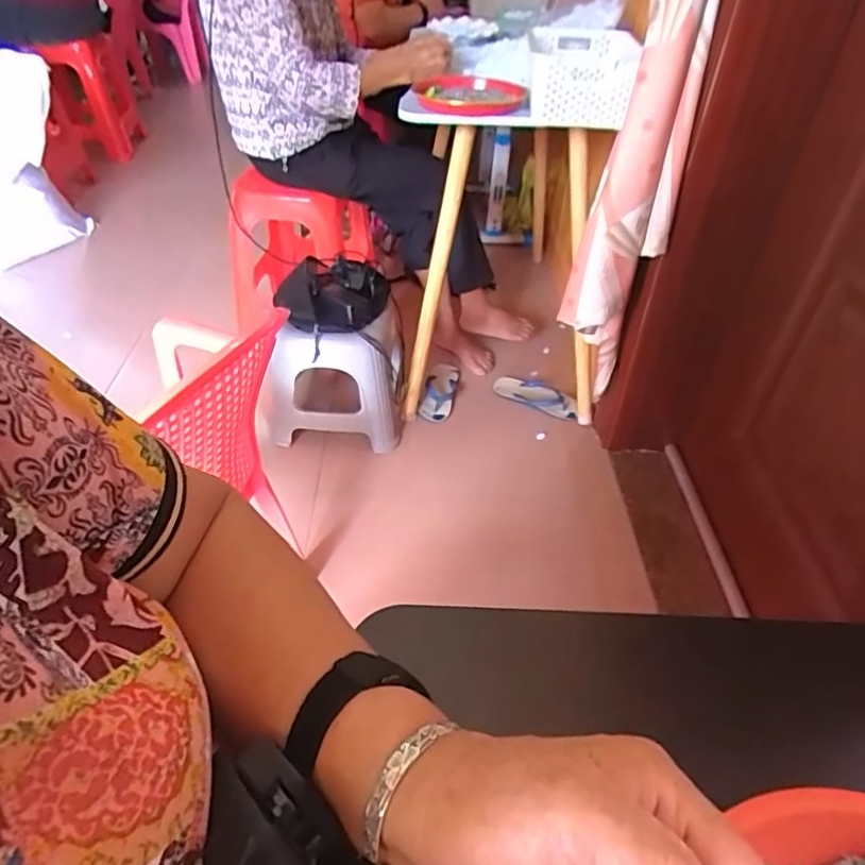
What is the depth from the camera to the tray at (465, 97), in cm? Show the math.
Edges: (415, 90), (525, 101)
Actual size across the view ≈ 22.0 cm
Size in the image = sqrt((525 - 415)^2 + (101 - 90)^2) = 111 px
Focal length ≈ 610 px
Distance from the camera = focal length * actual size / size in the image = 610 * 22.0 / 111 = 120.9 cm
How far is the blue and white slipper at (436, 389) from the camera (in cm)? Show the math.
Edges: (447, 364), (431, 422)
Actual size across the view ≈ 16.6 cm
Size in the image = sqrt((447 - 431)^2 + (422 - 364)^2) = 60 px
Distance from the camera = focal length * actual size / size in the image = 610 * 16.6 / 60 = 168.8 cm
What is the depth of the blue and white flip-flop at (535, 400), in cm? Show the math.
Edges: (496, 379), (576, 410)
Actual size across the view ≈ 23.6 cm
Size in the image = sqrt((576 - 496)^2 + (410 - 379)^2) = 86 px
Distance from the camera = focal length * actual size / size in the image = 610 * 23.6 / 86 = 167.4 cm
